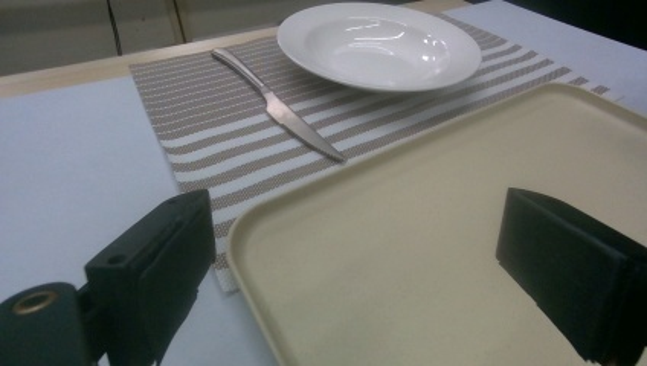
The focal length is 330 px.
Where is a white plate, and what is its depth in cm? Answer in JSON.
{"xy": [380, 48], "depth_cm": 38.4}
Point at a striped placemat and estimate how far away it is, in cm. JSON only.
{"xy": [234, 156], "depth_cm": 25.8}
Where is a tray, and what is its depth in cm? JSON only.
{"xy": [376, 284], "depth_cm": 18.8}
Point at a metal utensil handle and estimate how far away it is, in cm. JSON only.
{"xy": [222, 54], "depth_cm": 36.9}
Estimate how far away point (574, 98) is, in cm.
33.7
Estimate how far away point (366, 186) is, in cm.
23.9
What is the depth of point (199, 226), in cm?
8.2
